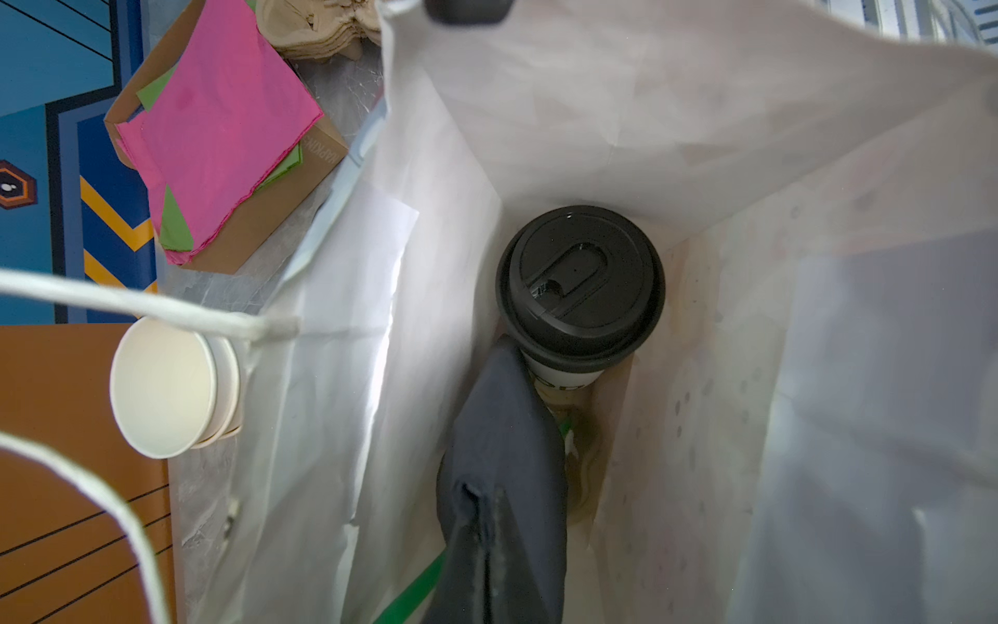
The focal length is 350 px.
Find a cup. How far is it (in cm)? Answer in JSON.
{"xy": [174, 369], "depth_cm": 23.7}
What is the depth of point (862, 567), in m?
0.071
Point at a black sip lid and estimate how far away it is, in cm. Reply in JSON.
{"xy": [580, 278], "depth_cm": 17.5}
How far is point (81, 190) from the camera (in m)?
0.416
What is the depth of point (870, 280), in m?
0.078
